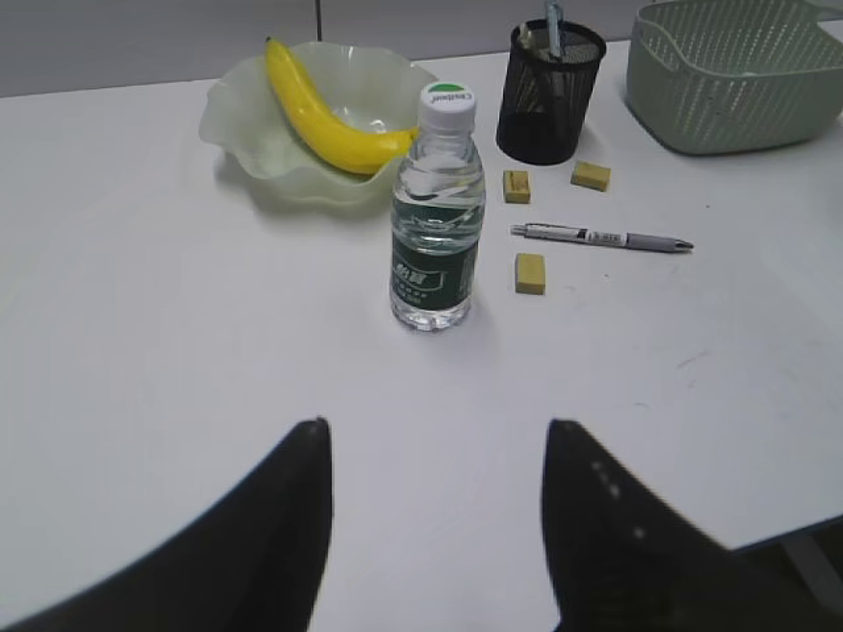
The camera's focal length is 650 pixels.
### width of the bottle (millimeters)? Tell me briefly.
Looks like 56 mm.

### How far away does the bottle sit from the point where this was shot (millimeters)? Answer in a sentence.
It's roughly 385 mm from the lens.

